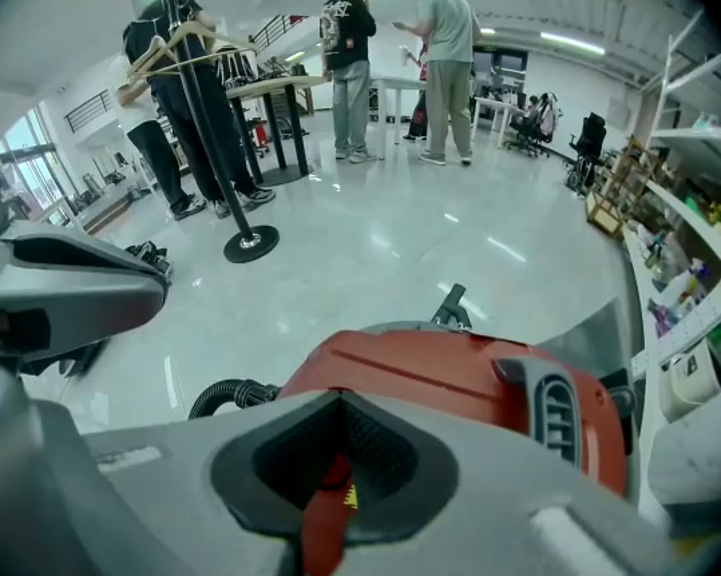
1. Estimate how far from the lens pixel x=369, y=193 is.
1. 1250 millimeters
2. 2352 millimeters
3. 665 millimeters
1
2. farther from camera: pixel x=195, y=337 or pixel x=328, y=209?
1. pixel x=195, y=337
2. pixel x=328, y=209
2
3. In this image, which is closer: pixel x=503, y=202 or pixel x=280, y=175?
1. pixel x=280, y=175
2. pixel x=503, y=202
2
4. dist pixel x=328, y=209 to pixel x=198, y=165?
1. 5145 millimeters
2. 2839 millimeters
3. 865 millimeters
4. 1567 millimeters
3
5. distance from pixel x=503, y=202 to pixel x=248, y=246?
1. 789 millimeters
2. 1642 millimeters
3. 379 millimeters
2
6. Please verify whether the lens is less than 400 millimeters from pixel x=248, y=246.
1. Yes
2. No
2
